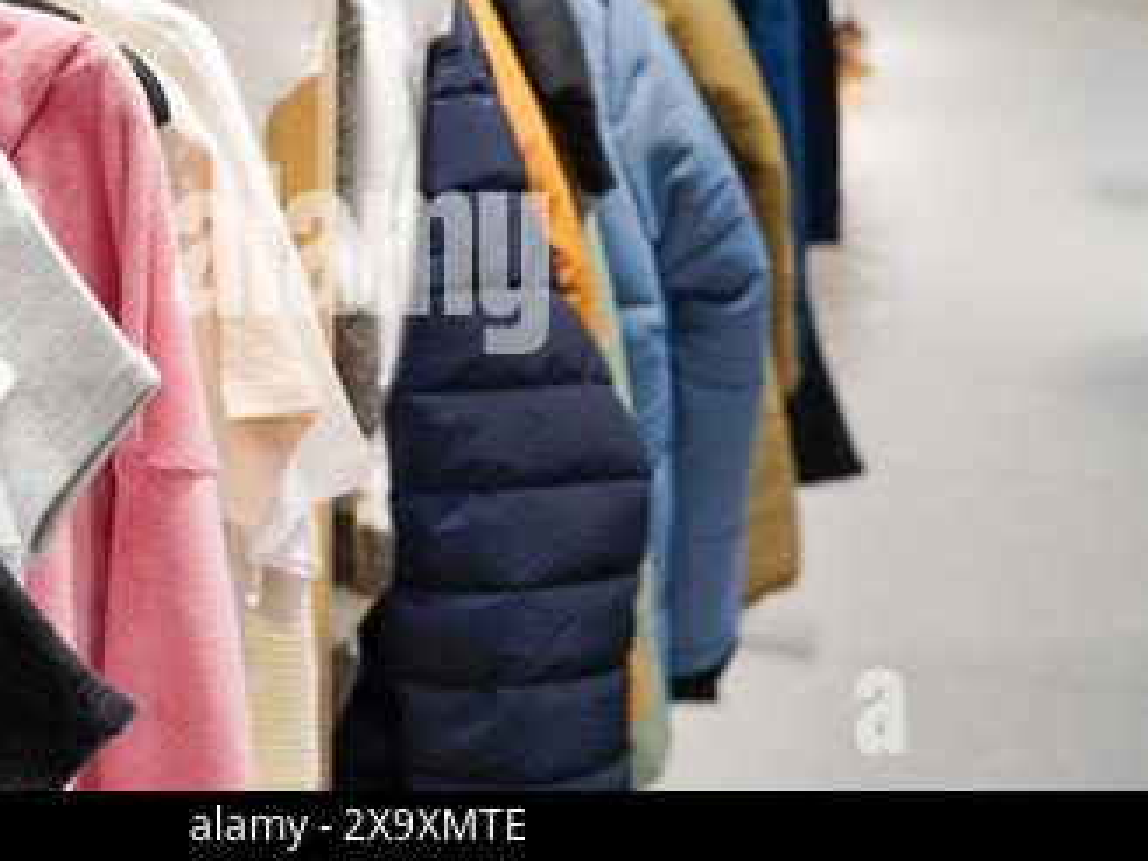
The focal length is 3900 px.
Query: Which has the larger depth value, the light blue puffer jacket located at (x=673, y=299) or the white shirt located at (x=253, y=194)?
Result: light blue puffer jacket
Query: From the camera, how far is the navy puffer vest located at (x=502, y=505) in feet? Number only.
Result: 10.0
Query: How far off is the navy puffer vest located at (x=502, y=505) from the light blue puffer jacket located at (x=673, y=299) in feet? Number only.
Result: 1.7
